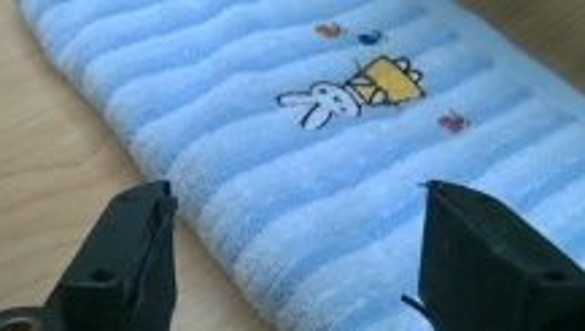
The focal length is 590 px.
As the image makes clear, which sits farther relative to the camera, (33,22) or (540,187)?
(33,22)

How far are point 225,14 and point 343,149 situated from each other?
7.7cm

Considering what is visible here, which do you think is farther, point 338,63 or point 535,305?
point 338,63

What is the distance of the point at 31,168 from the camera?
0.190 m

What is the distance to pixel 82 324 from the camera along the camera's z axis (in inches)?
2.72

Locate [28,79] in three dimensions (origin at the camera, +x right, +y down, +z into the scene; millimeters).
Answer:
(-101, -33, 216)

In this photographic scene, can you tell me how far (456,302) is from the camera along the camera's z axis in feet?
0.299

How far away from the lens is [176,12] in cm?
22.6

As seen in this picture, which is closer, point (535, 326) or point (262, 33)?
point (535, 326)

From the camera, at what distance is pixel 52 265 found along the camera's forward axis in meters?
0.169

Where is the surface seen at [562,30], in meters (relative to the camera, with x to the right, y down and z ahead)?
(0.118, -0.059, 0.272)

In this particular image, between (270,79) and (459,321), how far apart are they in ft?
0.429

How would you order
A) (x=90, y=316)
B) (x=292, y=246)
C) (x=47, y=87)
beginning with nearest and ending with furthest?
(x=90, y=316), (x=292, y=246), (x=47, y=87)

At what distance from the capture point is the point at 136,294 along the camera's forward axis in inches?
2.90

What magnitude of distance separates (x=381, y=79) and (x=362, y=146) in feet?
0.122

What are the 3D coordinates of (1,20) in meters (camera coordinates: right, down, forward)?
(-0.121, -0.061, 0.235)

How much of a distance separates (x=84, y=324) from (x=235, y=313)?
10.1 centimetres

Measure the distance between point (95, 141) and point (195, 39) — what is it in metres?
0.053

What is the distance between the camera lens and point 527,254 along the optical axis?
0.258 feet

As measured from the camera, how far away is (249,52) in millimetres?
213

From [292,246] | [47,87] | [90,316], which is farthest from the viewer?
[47,87]

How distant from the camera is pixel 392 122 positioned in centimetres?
20.3

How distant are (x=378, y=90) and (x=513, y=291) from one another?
0.470 feet
